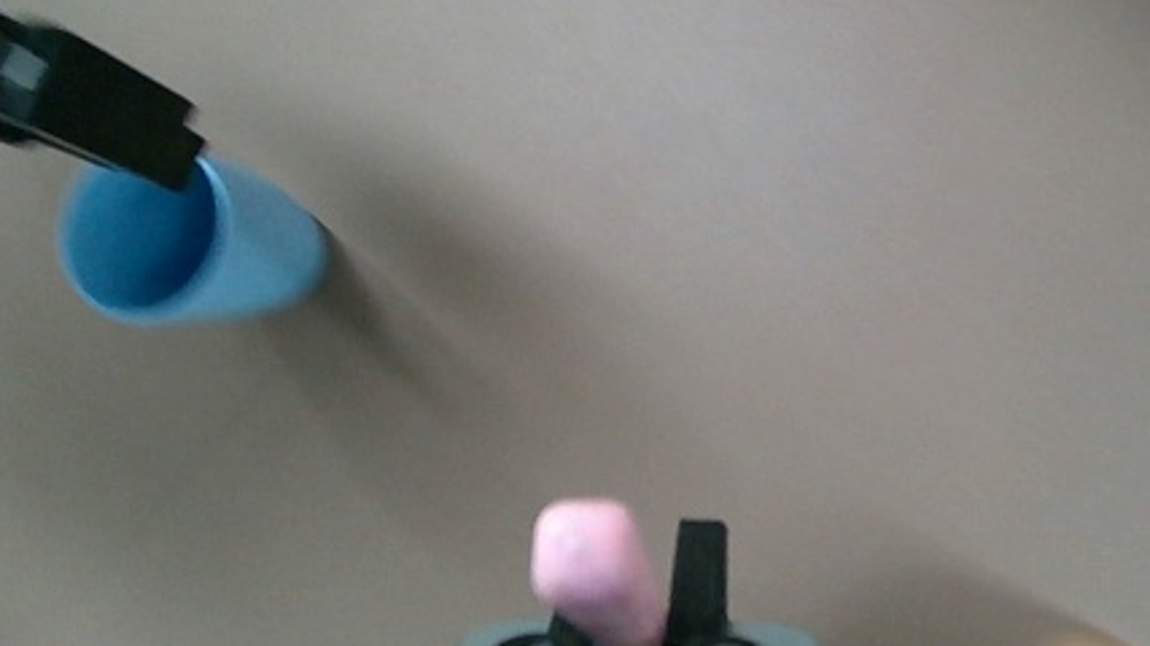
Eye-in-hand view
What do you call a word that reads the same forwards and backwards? It is called a palindrome.
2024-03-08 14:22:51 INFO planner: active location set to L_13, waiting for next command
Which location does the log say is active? L_13
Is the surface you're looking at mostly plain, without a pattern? Yes, it is a plain surface with only some shadows on it.
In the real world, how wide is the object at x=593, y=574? 15 mm
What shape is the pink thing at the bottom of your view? It is a block-like shape with rounded corners.
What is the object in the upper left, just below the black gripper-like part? It is a blue cup.
